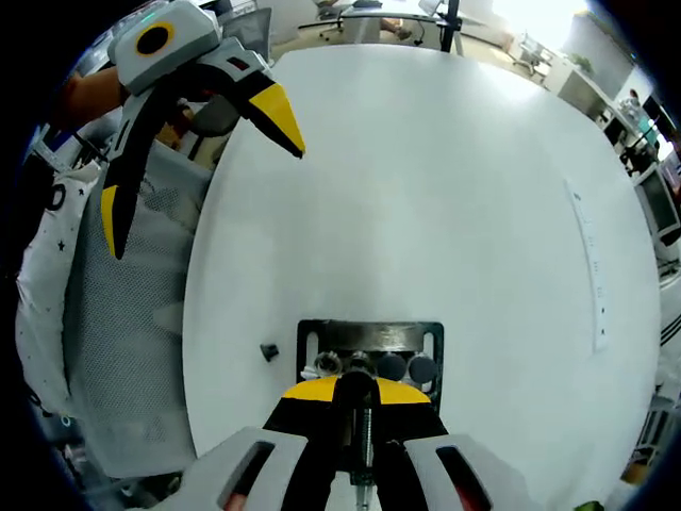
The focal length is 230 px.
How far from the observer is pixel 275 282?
0.730 ft

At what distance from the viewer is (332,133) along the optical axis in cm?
26.9

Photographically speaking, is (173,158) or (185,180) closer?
(173,158)

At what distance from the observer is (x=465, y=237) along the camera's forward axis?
22.4 centimetres

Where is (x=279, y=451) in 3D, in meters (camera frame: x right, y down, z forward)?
(-0.020, 0.050, 0.046)

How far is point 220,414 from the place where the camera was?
0.622 ft

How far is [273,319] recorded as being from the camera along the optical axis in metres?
0.214

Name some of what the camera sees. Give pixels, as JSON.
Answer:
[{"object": "power strip", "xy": [594, 266]}]

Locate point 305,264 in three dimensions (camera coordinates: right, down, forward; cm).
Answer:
(-4.5, -0.6, 22.5)

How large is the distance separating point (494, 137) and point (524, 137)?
0.088 meters

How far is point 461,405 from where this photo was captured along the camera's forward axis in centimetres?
18.3

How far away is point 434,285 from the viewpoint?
0.214m

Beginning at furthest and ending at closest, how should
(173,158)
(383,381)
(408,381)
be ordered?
(173,158) → (408,381) → (383,381)

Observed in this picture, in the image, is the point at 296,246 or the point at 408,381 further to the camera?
the point at 296,246

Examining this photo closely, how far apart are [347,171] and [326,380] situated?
0.229 m

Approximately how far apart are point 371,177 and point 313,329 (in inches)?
7.08

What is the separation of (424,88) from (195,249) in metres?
0.455

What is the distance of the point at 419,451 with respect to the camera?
0.047 metres
